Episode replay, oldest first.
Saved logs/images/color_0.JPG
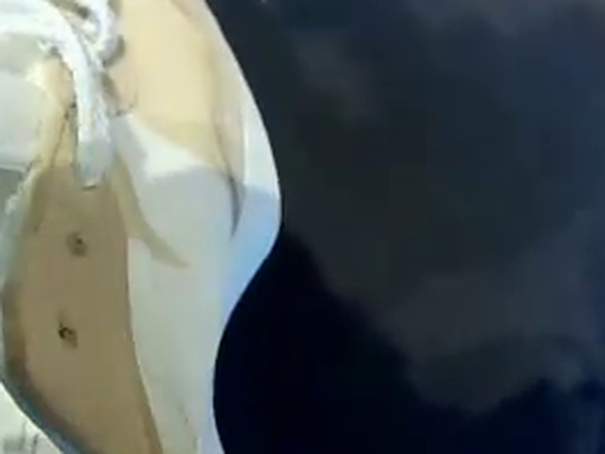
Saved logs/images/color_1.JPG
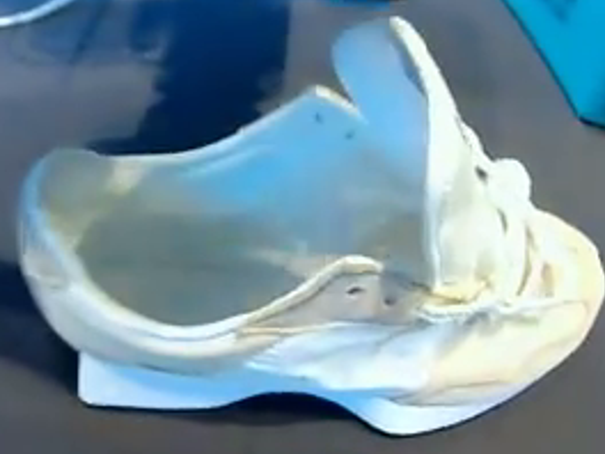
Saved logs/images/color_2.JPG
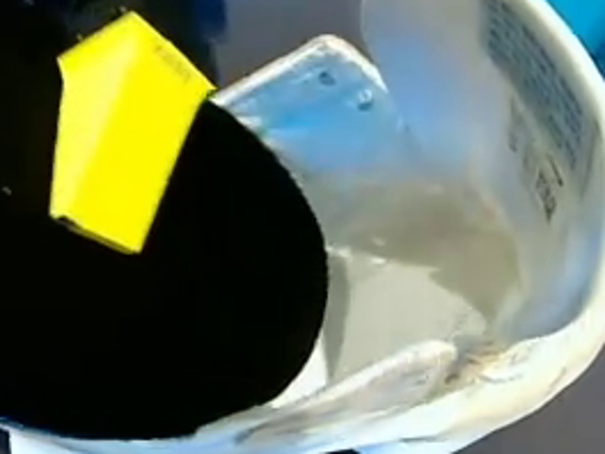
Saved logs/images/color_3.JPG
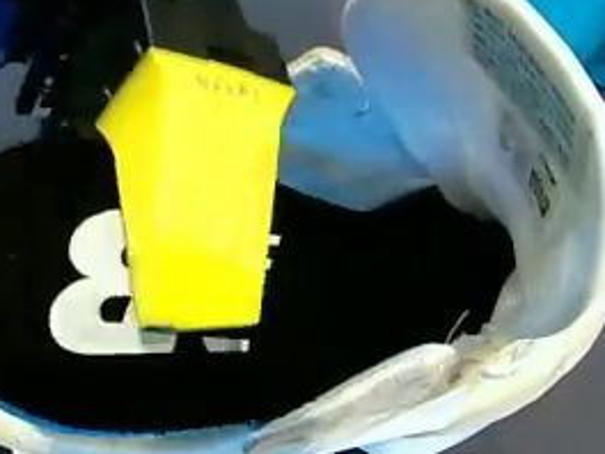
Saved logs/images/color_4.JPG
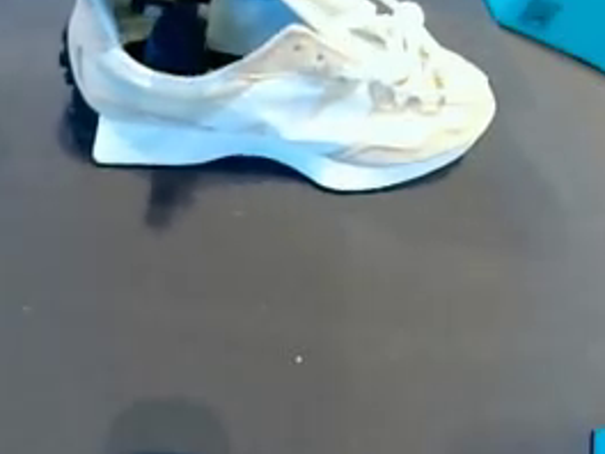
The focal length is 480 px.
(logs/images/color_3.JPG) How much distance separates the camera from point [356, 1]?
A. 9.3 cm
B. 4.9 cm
A
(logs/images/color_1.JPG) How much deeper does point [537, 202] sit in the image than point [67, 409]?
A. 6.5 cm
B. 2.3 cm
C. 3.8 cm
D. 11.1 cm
D
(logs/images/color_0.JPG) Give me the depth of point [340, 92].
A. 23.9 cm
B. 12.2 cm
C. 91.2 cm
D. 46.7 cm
A
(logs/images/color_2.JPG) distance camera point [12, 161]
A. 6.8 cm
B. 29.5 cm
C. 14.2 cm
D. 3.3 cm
A
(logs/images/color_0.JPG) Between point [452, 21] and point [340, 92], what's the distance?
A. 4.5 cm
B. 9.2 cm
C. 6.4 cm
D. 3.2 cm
B
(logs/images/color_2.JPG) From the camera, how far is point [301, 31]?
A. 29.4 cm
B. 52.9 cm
A
